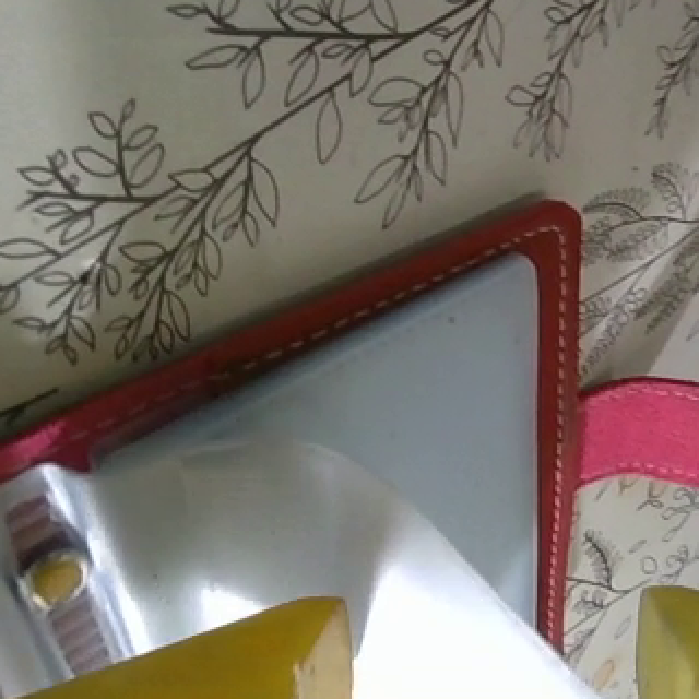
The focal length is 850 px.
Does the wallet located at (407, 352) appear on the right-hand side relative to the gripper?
No
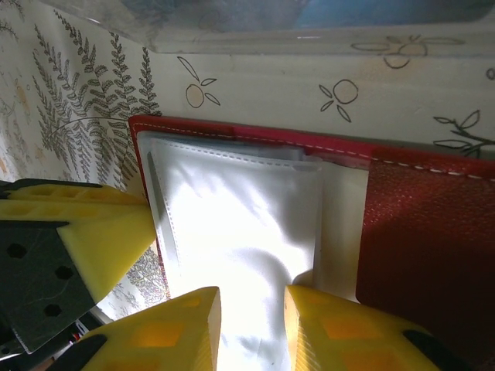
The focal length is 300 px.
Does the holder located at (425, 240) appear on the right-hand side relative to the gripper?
Yes
